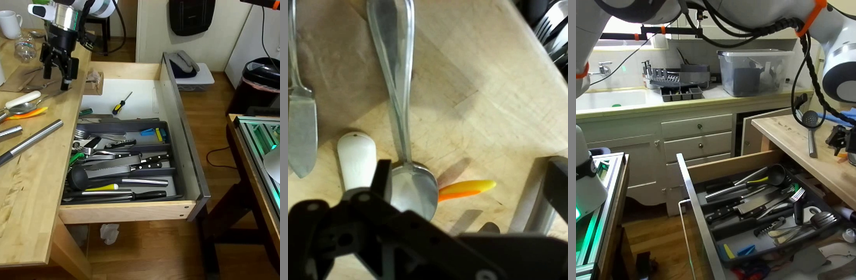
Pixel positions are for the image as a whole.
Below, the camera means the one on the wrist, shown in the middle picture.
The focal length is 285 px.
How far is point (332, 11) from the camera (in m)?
0.154
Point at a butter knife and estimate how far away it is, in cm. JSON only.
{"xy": [301, 132], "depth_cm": 20.8}
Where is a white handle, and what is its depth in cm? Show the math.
Location: (356, 159)
Edge pixels: (339, 163), (376, 156)
Size in the image = sqrt((376 - 339)**2 + (163 - 156)**2) = 38 px
Physical size ~ 3.0 cm
Distance = focal length * physical size / size in the image = 285 * 3.0 / 38 = 22.5 cm
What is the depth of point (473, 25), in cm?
16.2
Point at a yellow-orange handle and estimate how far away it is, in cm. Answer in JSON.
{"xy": [467, 189], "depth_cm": 24.3}
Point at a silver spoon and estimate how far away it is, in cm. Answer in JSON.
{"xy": [413, 191], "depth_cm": 25.7}
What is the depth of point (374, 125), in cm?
21.8
